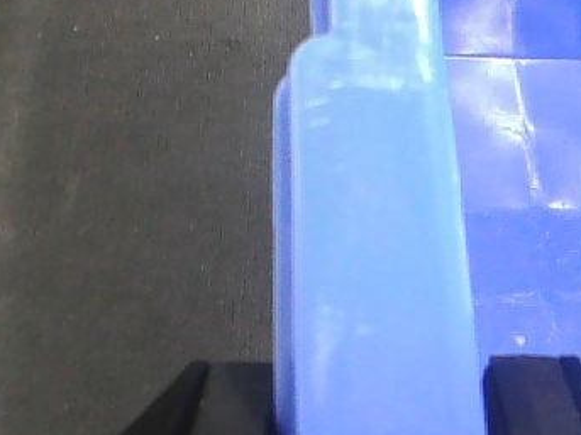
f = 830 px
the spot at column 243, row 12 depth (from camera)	505 mm
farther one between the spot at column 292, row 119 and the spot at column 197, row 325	the spot at column 197, row 325
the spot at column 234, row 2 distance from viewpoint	510 mm
